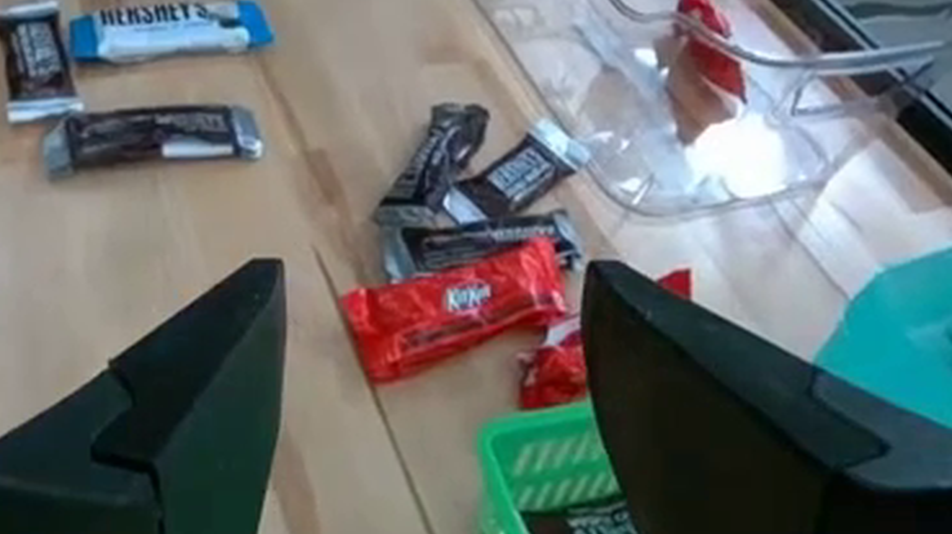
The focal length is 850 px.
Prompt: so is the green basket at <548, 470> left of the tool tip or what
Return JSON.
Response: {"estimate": false}

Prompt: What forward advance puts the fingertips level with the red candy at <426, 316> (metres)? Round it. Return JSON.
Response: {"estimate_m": 0.18}

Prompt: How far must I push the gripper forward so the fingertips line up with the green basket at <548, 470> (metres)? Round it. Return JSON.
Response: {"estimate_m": 0.12}

